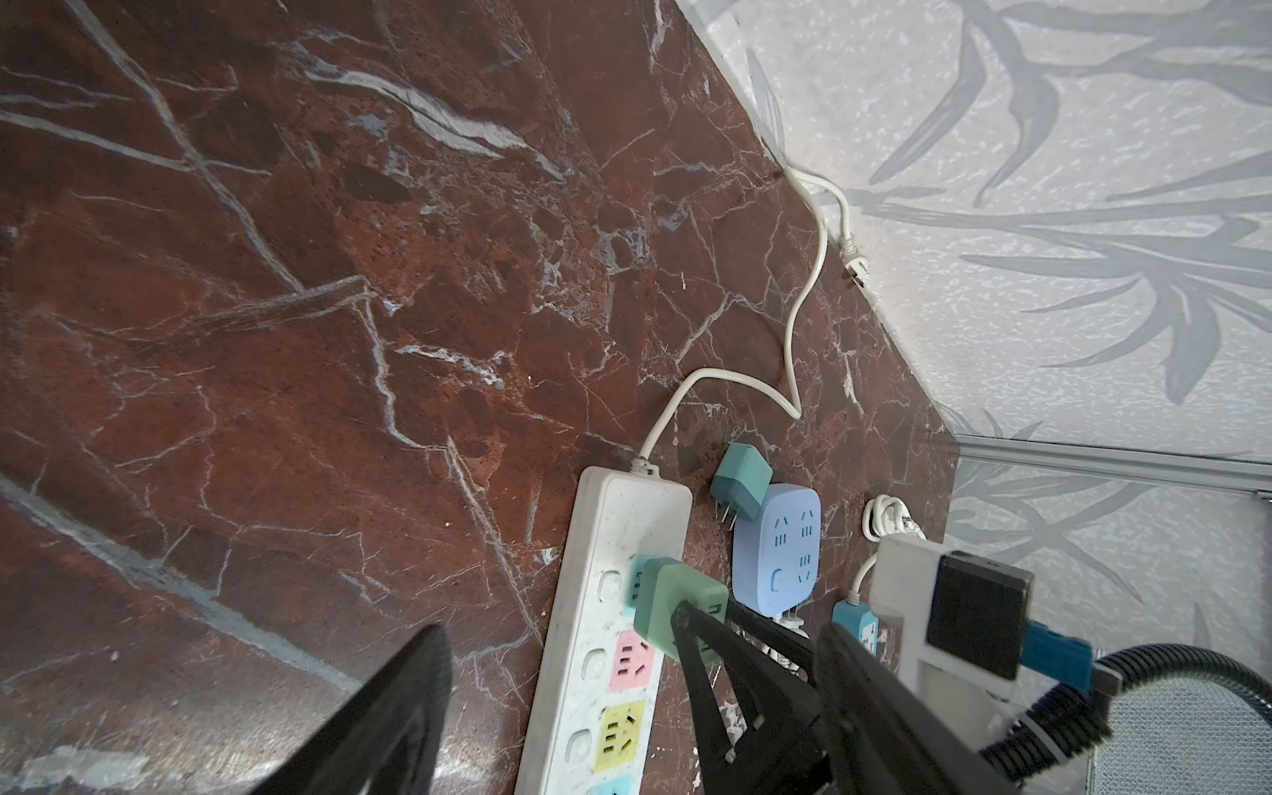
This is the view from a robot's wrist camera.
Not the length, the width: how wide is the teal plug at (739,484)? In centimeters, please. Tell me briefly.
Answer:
My estimate is 4.5 cm.
